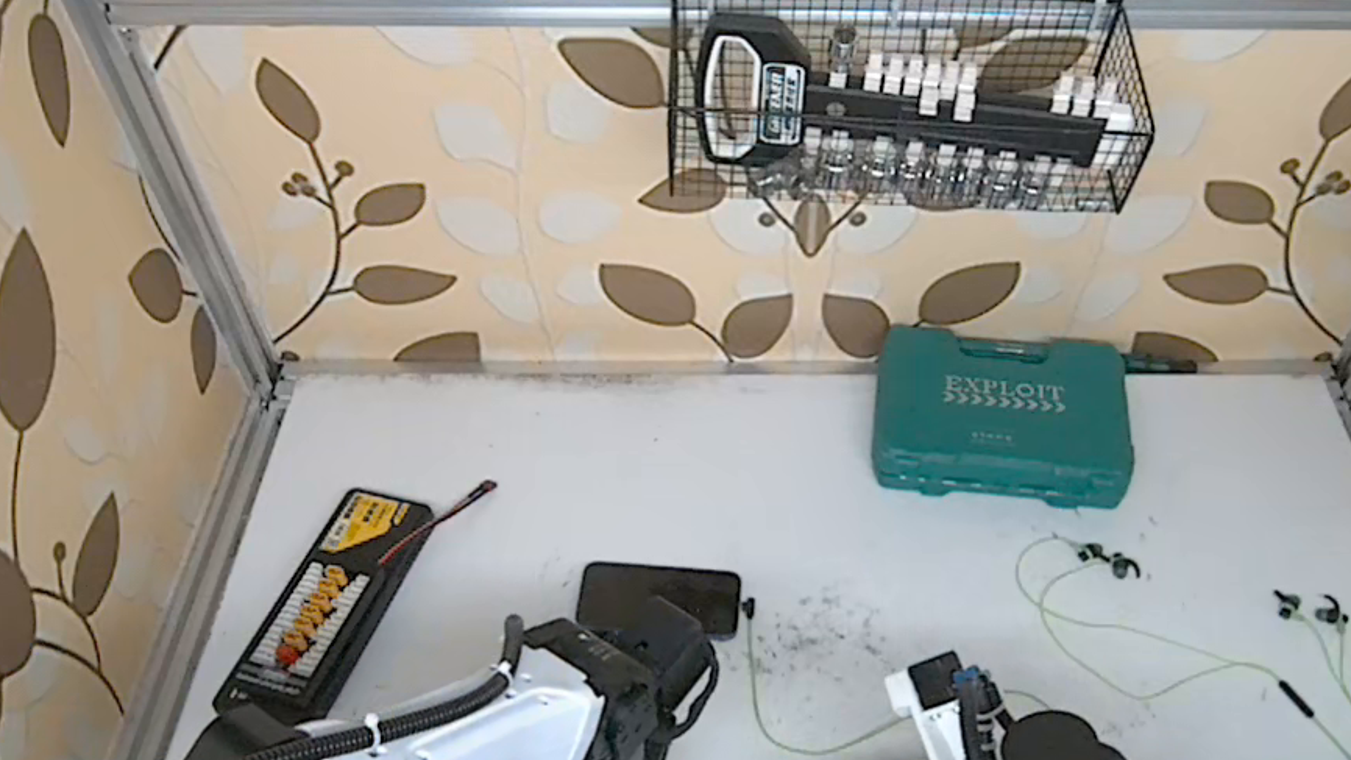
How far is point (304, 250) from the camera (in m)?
1.16
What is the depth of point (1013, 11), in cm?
92.7
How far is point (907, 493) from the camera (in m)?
1.12
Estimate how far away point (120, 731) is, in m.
1.03
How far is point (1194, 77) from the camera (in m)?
1.01
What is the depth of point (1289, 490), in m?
1.14
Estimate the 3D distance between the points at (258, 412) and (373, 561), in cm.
34.0
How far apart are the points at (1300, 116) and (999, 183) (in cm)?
34.9
